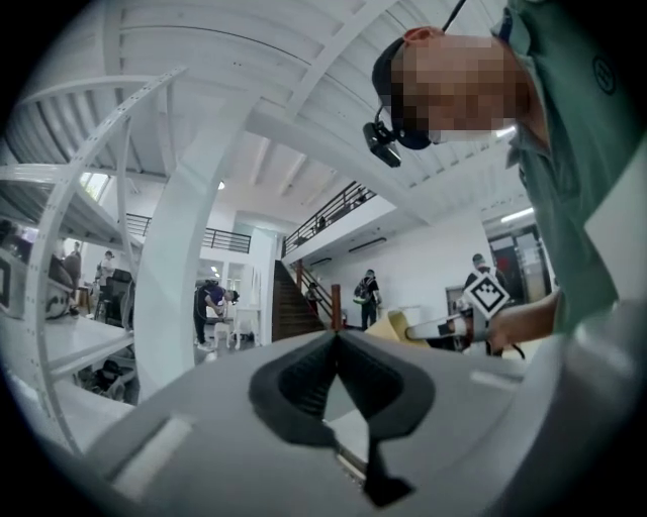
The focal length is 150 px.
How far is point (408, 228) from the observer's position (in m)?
3.409

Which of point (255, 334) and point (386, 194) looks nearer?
point (386, 194)

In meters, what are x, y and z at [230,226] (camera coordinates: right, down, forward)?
(-4.096, -1.320, 5.747)

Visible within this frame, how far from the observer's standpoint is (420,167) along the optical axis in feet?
5.649

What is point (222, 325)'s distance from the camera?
2288mm

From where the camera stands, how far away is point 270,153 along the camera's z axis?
4.881 m

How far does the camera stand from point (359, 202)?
3782 mm

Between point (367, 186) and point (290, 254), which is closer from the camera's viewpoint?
point (367, 186)

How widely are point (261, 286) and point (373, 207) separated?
2.689m

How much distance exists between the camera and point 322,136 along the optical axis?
1.255 meters

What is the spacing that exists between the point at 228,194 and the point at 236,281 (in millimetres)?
3874

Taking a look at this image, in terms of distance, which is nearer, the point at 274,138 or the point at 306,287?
the point at 274,138

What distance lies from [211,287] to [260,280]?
96.9 centimetres

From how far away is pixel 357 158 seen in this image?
1.518 m

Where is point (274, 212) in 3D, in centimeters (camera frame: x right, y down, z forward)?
(-257.9, -219.1, 696.5)

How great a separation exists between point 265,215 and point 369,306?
19.765 feet

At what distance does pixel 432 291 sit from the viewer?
2.819 metres
